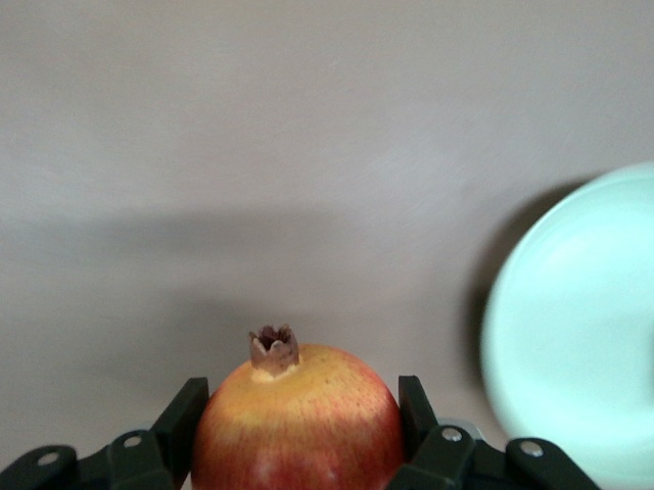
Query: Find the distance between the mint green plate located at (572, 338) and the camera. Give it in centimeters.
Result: Looks like 28.1 cm.
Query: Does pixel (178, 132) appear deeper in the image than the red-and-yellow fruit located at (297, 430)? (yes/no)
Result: yes
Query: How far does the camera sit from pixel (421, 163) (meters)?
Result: Maybe 0.273 m.
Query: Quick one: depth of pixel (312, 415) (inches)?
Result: Looks like 4.5 in.
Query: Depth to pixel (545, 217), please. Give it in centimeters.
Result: The camera is 25.6 cm from pixel (545, 217).
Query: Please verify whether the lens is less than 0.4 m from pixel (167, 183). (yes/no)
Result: yes
